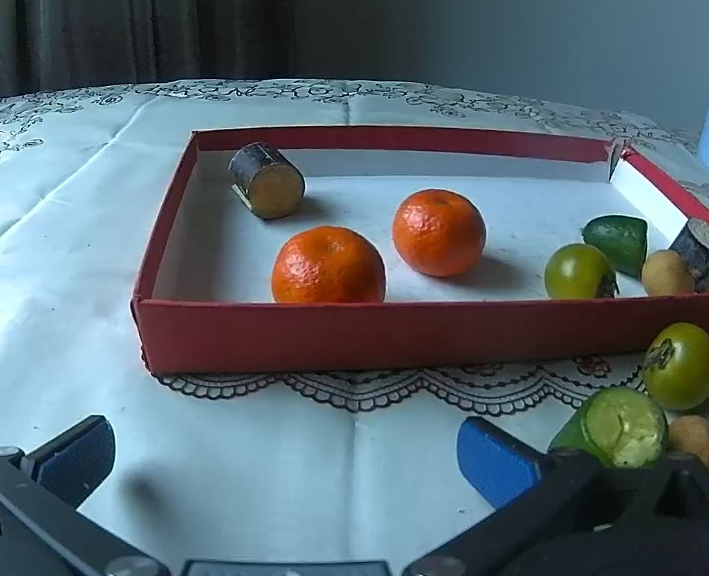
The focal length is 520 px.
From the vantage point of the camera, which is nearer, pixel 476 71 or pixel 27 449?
pixel 27 449

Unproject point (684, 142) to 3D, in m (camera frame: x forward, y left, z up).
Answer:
(0.547, -0.425, 0.182)

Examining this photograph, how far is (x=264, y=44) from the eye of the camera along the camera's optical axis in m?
1.187

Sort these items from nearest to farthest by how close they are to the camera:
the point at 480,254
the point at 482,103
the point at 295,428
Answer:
the point at 295,428 → the point at 480,254 → the point at 482,103

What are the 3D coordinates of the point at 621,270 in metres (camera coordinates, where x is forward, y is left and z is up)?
(0.265, -0.151, 0.010)

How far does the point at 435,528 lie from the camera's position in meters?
0.141

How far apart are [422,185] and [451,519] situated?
0.232 m

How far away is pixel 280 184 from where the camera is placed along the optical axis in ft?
0.890

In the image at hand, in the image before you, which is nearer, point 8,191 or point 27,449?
point 27,449

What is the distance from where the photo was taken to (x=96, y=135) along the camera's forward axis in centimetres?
40.2

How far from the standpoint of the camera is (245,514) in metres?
0.139

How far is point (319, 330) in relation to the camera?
174 millimetres

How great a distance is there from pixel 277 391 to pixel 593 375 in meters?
0.130

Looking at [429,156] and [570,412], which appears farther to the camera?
[429,156]

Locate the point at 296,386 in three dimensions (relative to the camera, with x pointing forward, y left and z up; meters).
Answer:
(0.184, 0.020, -0.035)

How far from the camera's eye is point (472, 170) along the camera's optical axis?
0.349 m

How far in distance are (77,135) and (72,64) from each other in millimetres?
373

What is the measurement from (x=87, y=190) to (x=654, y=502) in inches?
13.37

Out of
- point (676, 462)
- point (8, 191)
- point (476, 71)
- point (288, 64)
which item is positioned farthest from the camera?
point (288, 64)

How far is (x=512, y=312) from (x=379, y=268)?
53mm

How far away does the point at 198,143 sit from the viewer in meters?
0.309

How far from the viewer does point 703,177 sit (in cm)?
44.7

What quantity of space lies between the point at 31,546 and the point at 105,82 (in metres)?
0.852
